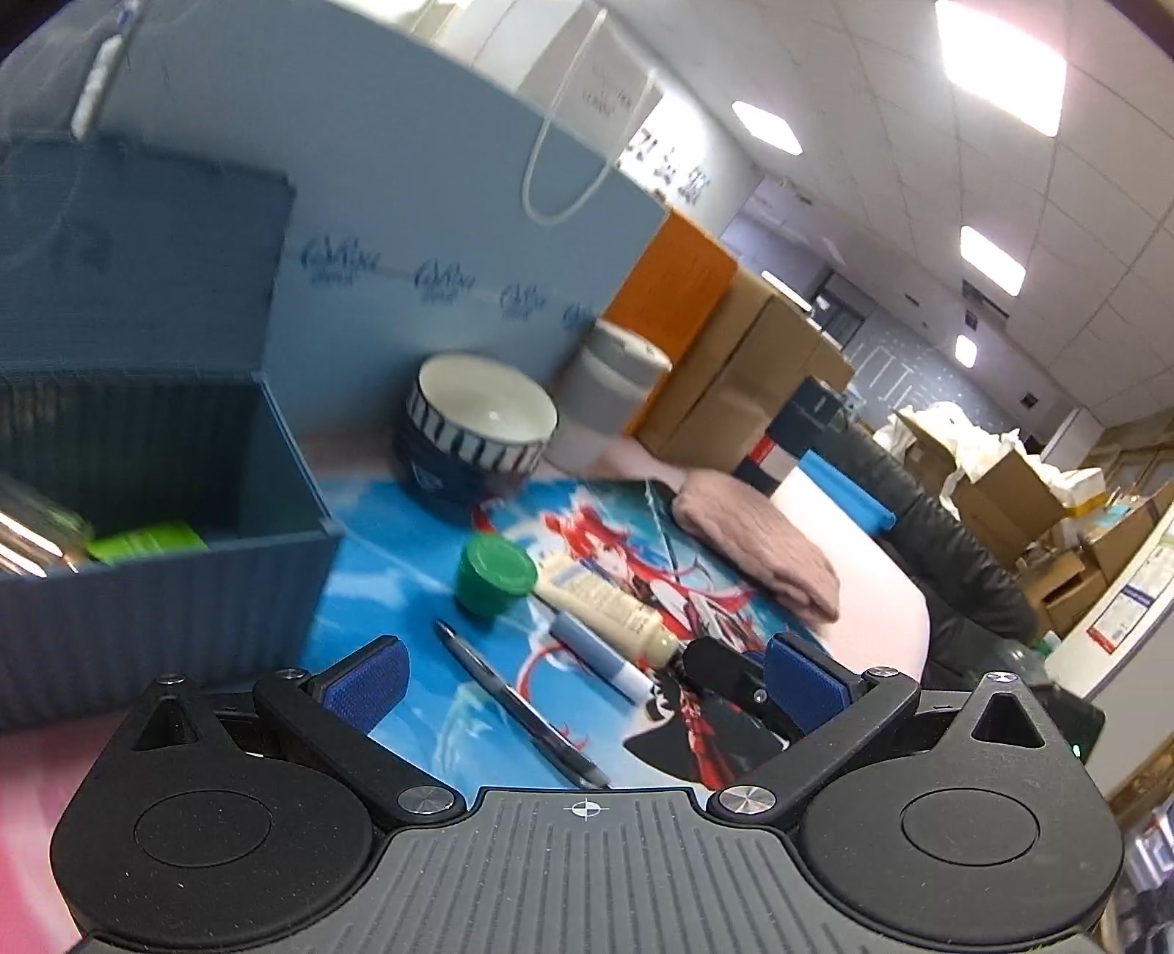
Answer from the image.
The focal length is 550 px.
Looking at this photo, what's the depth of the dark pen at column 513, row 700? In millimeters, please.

Roughly 283 mm.

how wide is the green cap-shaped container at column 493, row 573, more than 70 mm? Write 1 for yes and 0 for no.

0

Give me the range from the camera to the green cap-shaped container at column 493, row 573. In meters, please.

About 0.310 m.

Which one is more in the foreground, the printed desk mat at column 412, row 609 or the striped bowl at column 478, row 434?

Closer: the printed desk mat

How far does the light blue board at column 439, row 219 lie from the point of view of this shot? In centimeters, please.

Depth: 30.6 cm.

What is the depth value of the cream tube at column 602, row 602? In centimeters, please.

Depth: 37.0 cm.

